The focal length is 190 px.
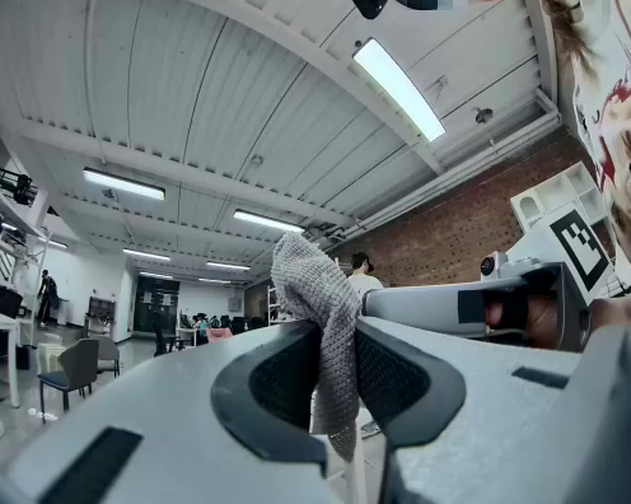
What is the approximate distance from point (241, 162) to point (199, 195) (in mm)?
1136

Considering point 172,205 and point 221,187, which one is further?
point 172,205

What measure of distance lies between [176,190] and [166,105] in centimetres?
157.4

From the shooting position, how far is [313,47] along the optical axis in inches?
38.11

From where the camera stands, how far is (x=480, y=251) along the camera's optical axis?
2.065m

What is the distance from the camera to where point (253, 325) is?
507.1 cm

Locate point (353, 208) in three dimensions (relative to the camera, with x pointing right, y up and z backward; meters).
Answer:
(0.715, 0.832, -3.539)

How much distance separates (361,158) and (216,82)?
1898 millimetres

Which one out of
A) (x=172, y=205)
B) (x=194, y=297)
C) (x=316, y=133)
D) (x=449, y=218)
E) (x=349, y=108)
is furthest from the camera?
(x=194, y=297)

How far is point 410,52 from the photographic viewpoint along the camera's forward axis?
99.4 cm

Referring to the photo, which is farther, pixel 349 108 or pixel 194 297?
pixel 194 297

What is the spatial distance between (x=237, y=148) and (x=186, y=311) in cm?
544.8

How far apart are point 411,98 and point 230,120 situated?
1766 millimetres

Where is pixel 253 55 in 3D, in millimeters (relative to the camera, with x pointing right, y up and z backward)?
(-546, 1564, -1053)

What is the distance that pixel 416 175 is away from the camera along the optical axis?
8.655 feet

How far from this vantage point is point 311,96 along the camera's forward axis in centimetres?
146.4

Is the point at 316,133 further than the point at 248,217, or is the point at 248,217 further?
the point at 248,217

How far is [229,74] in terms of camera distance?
1182 mm

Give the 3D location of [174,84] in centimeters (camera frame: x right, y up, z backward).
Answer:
(-134.7, 146.8, -115.5)

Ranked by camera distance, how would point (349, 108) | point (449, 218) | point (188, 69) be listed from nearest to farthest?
1. point (188, 69)
2. point (349, 108)
3. point (449, 218)

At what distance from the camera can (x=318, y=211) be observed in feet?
11.123

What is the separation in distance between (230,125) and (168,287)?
18.514ft

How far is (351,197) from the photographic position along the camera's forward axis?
3217mm
